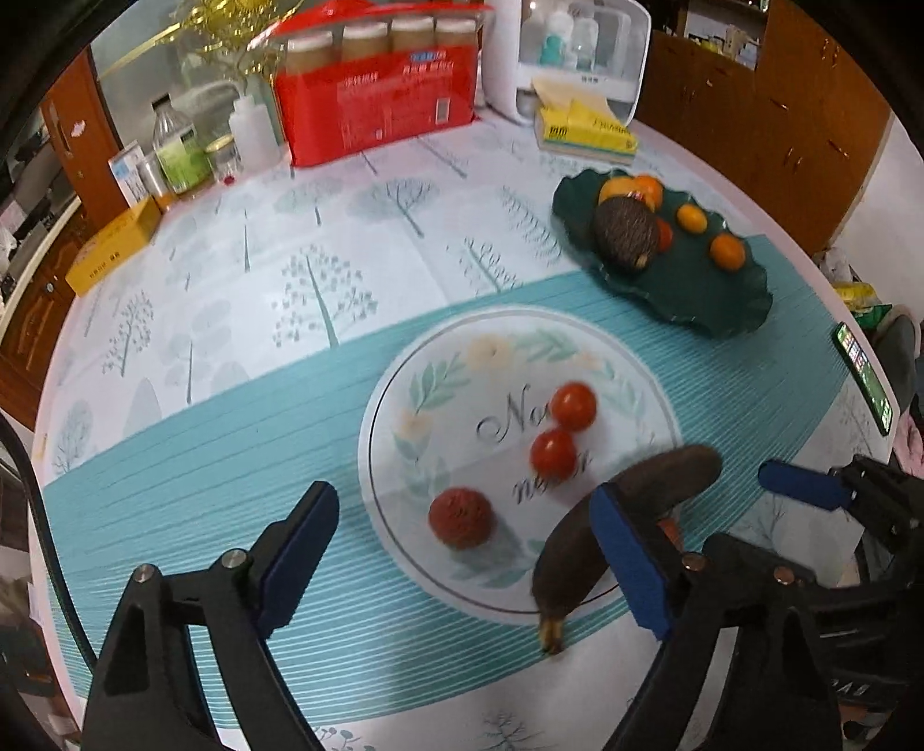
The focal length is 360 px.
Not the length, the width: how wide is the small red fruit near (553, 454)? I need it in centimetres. About 2.5 cm.
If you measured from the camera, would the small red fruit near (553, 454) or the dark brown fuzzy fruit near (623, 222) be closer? The small red fruit.
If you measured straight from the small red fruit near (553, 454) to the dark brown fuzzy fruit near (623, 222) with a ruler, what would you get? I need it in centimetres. About 18.3 cm.
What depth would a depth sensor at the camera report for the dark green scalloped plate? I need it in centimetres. About 25.8 cm.
